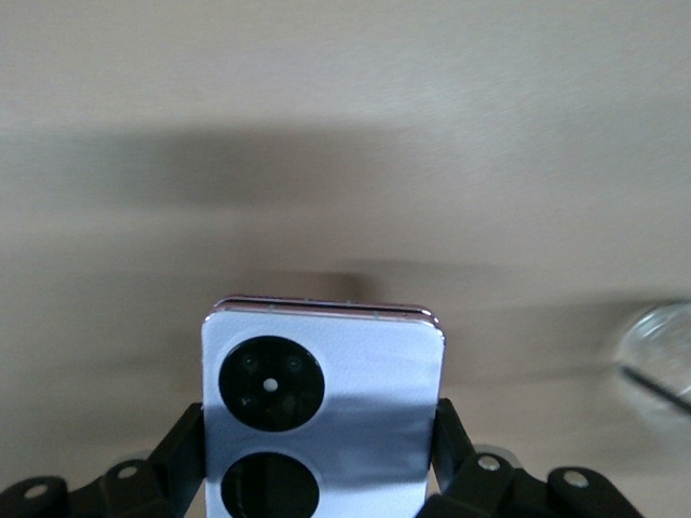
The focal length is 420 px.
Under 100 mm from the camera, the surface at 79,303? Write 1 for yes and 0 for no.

0

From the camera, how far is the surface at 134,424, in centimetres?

The z-distance from the camera to the surface at 134,424 is 20.3 cm.

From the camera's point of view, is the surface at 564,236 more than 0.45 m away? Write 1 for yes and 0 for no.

0

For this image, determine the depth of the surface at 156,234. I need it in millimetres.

Seen from the camera, the surface at 156,234 lies at a depth of 178 mm.

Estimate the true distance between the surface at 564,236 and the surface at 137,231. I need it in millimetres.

The direct distance between the surface at 564,236 and the surface at 137,231 works out to 184 mm.

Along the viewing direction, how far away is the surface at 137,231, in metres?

The depth of the surface at 137,231 is 0.177 m.

